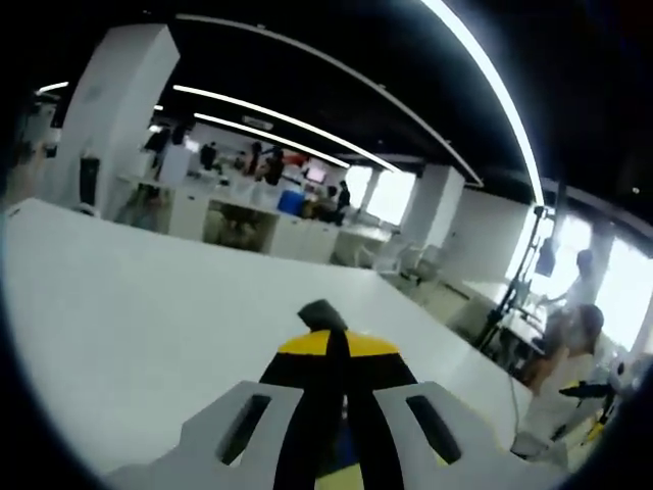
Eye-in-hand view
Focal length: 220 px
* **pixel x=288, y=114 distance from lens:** 444 centimetres
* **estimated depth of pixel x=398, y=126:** 351 centimetres
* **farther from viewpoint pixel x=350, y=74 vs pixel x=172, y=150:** pixel x=350, y=74
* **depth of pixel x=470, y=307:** 201 centimetres
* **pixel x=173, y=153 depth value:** 158 centimetres
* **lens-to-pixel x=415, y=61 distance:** 171 centimetres
